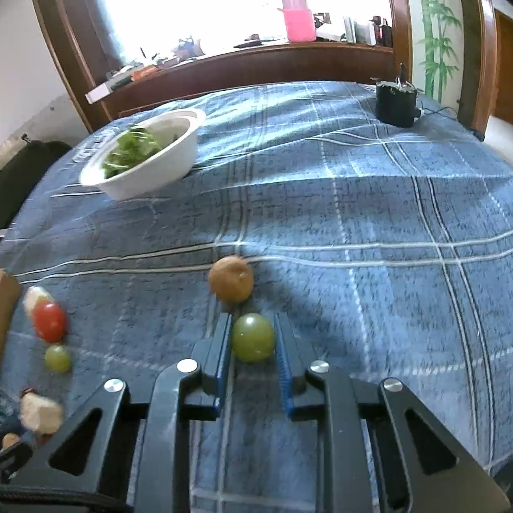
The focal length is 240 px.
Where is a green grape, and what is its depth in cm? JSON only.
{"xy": [253, 337], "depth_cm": 10.7}
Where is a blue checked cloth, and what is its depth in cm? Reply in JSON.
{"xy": [406, 251], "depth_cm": 13.4}
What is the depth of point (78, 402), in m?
0.113
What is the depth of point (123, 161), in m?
0.182
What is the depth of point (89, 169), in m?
0.214
